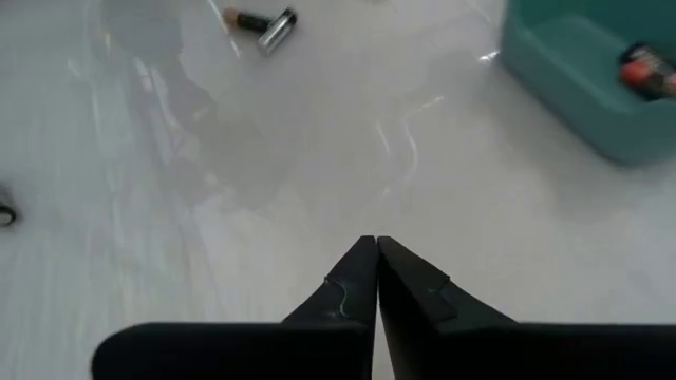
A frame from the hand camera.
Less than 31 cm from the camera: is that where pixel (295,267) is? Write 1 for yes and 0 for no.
1
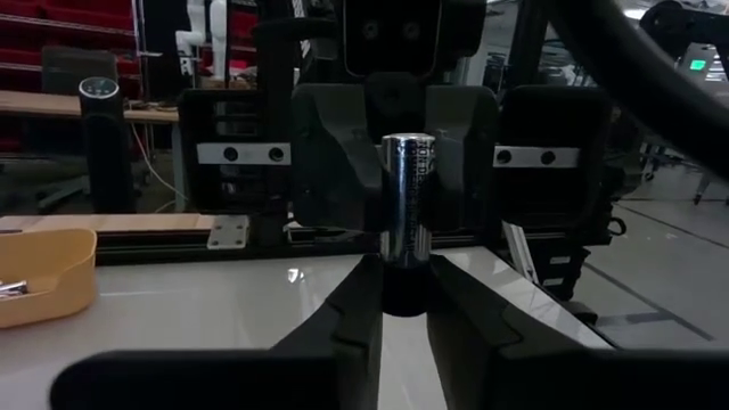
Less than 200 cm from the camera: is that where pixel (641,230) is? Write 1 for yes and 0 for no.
0
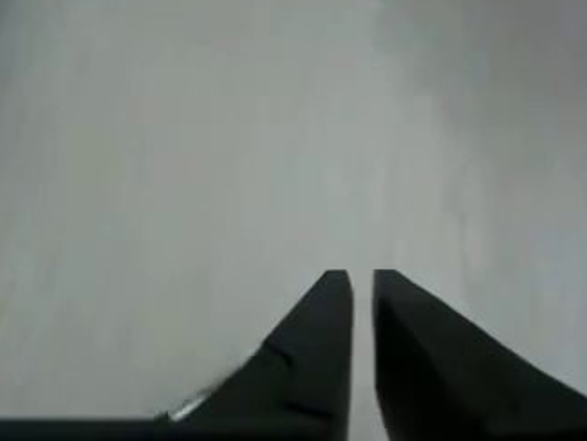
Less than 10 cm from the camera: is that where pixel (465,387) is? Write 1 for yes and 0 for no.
1
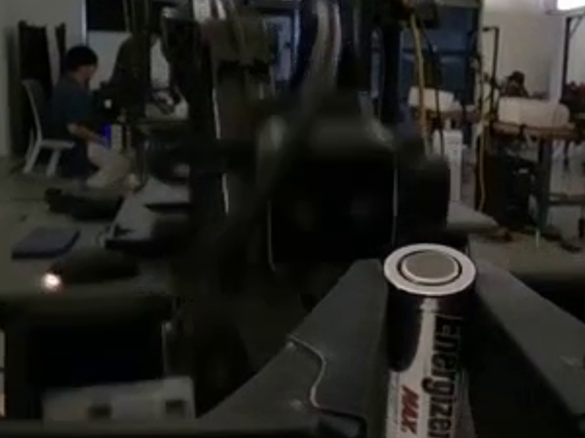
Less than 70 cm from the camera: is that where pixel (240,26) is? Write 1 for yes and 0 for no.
1
